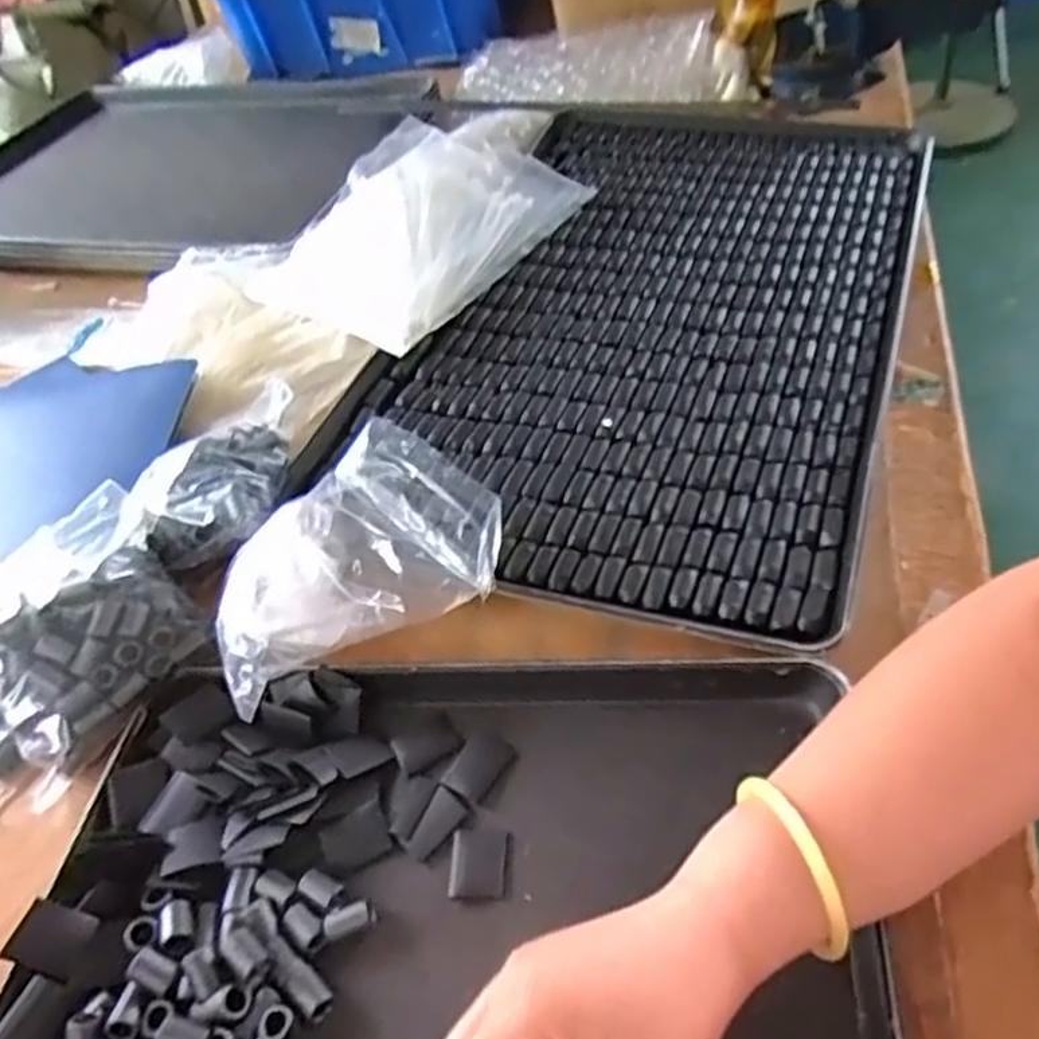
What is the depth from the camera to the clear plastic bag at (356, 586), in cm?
49.1
